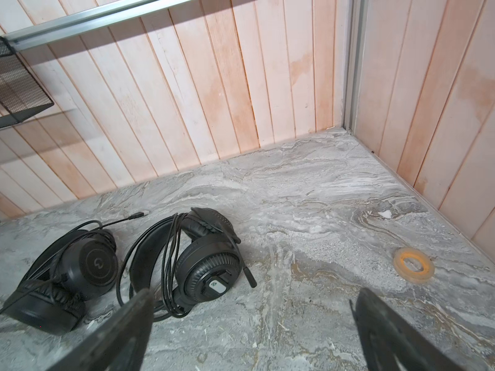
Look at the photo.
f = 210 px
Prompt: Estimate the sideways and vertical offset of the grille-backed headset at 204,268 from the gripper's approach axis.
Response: left: 6.4 cm / down: 13.9 cm

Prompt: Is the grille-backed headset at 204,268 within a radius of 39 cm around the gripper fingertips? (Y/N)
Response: Y

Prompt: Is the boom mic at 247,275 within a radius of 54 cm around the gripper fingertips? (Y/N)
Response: Y

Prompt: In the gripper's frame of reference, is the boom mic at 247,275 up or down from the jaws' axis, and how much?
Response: down: 18.3 cm

